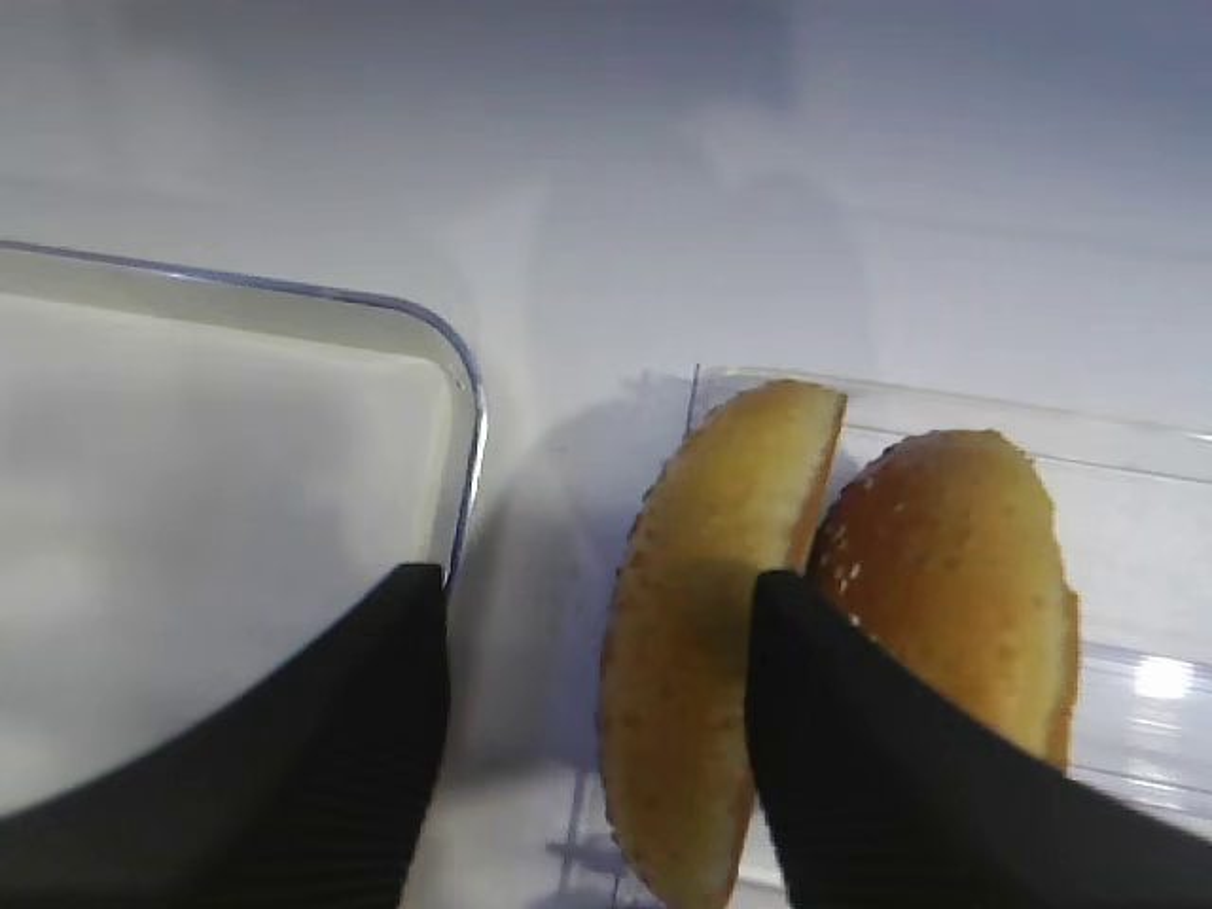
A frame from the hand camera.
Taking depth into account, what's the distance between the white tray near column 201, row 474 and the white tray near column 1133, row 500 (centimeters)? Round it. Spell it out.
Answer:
Twenty-four centimetres.
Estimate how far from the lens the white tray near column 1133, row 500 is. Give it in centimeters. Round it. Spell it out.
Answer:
Twenty-two centimetres.
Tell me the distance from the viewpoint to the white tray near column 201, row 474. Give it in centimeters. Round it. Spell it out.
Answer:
Twenty-six centimetres.
